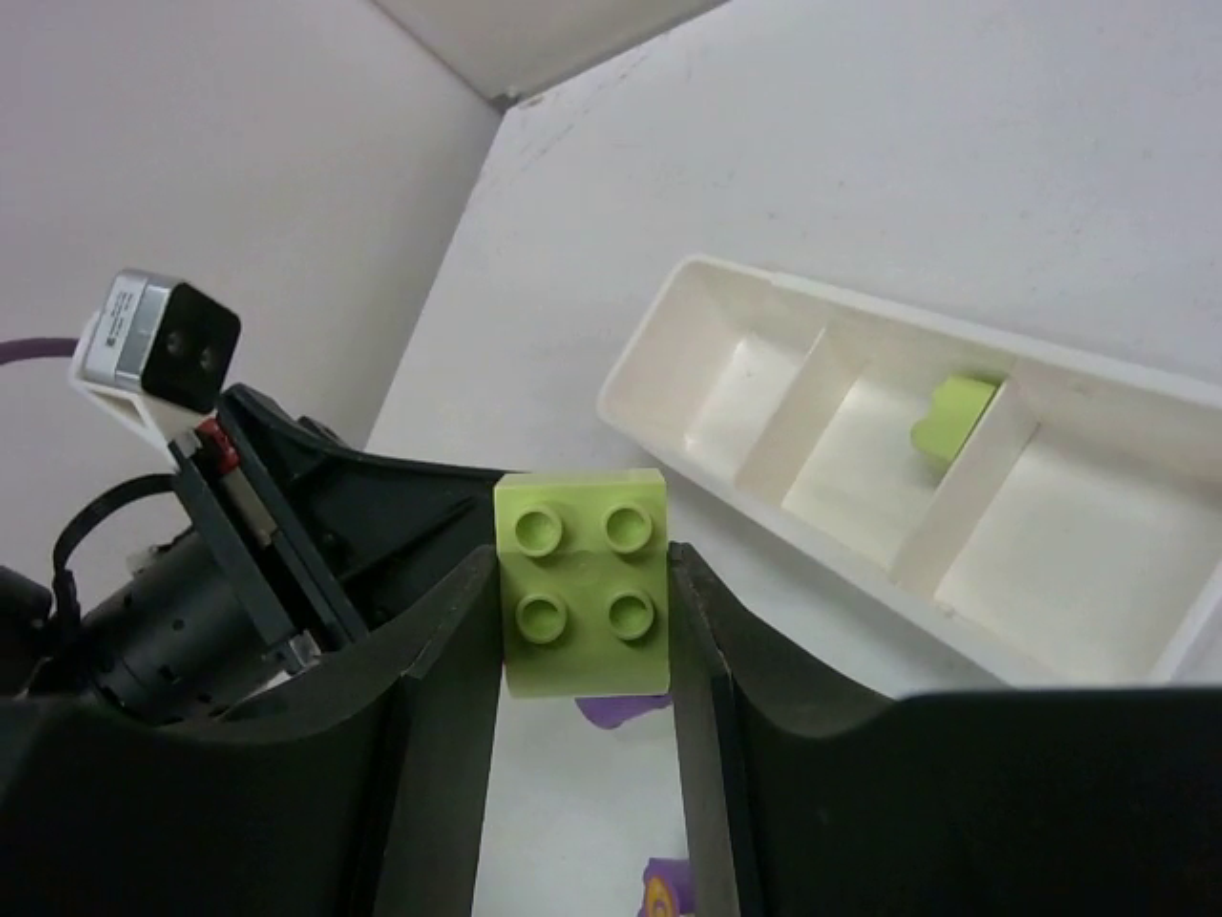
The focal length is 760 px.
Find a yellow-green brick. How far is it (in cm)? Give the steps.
Pixel: (583, 612)
Edge pixels: (579, 476), (586, 695)
Size in the image = √((586 - 579)² + (695 - 476)²) = 219 px
Actual size ≈ 4.1 cm
Depth = focal length · actual size / size in the image = 760 · 4.1 / 219 = 14.2 cm
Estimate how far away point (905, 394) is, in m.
0.330
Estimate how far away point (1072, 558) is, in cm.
26.1
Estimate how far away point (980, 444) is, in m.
0.266
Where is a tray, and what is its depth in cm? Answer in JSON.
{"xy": [841, 308], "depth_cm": 30.5}
